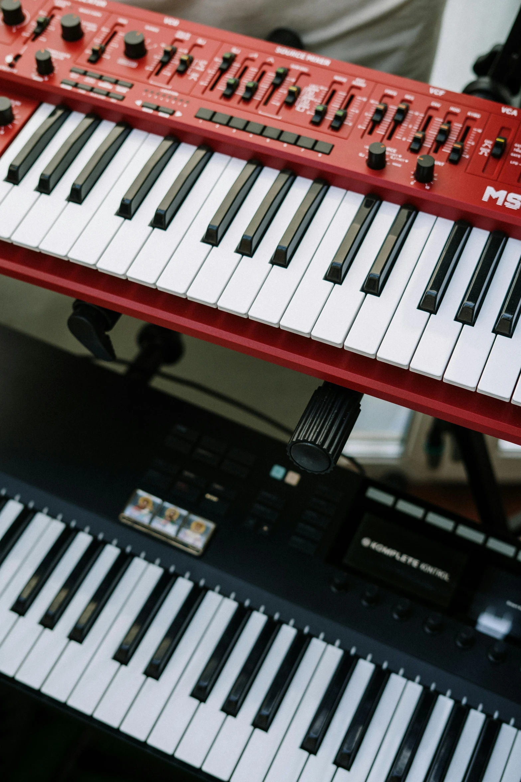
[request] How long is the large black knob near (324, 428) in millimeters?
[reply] 66 mm
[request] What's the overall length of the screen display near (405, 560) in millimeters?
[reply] 94 mm
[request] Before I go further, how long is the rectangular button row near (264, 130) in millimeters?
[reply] 107 mm
